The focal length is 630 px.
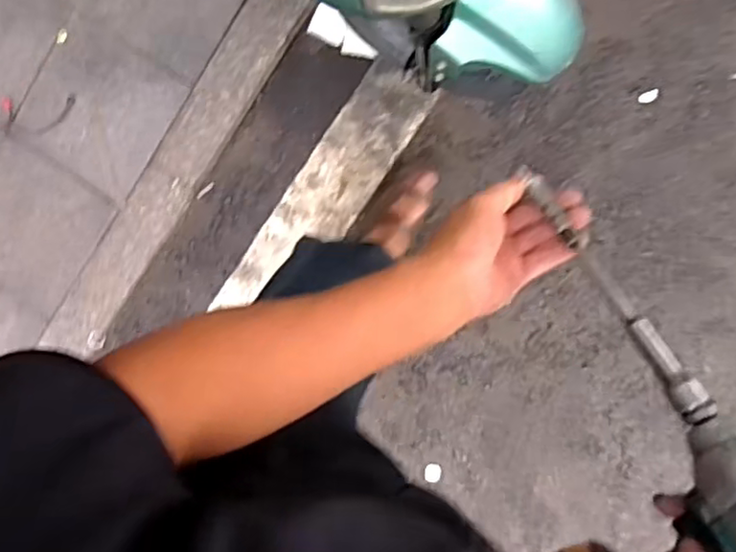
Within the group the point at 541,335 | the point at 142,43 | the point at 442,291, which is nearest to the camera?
the point at 442,291

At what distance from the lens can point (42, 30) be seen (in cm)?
114.8

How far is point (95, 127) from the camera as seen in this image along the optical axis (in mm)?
1203

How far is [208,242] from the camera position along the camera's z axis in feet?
4.204

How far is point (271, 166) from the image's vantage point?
125.2 cm

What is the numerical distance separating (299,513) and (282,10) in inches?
42.40

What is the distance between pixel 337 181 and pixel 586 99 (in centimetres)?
51.0

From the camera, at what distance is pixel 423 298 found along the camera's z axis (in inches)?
17.35

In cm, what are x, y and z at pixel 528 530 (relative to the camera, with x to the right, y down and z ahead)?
(31.6, 51.2, 142.8)

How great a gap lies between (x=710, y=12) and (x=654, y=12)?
0.091 m

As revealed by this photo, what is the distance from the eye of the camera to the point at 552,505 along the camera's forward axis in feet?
4.623

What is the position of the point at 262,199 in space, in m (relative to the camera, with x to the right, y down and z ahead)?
(-0.224, -0.162, 1.269)

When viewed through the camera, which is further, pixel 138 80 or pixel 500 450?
pixel 500 450

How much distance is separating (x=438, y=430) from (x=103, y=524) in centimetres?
120.0

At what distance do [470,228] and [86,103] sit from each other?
101.7 cm

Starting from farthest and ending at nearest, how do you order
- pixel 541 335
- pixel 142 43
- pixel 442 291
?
pixel 541 335 → pixel 142 43 → pixel 442 291

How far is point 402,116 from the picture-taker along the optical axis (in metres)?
1.240

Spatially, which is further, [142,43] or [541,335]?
[541,335]

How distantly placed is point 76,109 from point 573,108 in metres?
1.001

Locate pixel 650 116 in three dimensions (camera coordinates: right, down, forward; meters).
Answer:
(0.536, -0.318, 1.273)

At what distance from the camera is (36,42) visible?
115.7 centimetres

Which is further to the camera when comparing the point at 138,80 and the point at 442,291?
the point at 138,80

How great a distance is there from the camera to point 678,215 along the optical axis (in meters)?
1.311
